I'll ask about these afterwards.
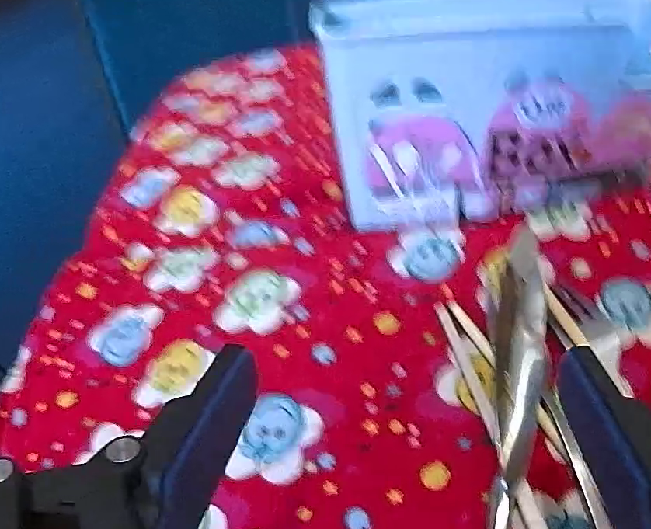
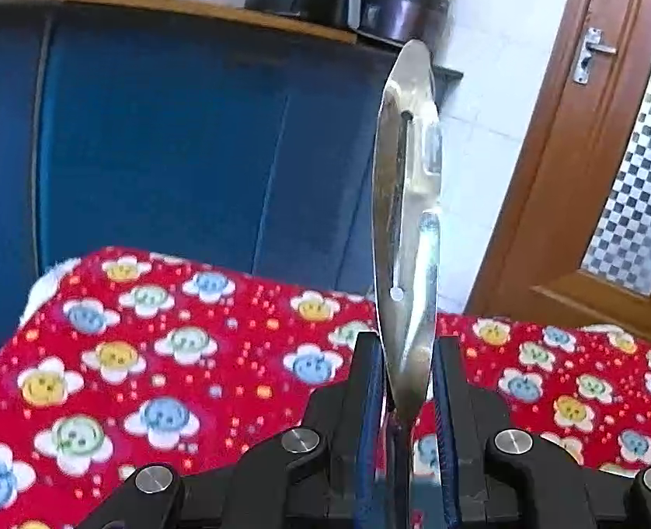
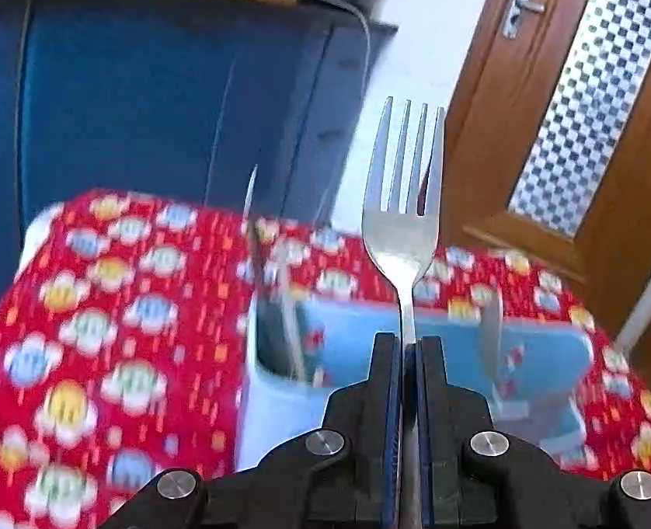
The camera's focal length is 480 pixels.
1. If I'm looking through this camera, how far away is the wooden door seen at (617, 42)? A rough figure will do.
approx. 1150 mm
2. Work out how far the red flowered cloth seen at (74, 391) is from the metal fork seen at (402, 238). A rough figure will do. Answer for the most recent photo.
approx. 237 mm
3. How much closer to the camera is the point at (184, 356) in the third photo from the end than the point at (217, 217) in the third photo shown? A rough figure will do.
280 mm
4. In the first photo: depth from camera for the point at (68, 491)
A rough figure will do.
approx. 67 mm
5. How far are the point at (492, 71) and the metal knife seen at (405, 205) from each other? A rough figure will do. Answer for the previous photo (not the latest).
approx. 1415 mm
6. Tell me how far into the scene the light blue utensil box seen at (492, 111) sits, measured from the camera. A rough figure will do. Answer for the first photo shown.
approx. 203 mm
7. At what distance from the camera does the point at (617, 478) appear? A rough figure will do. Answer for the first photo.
approx. 69 mm
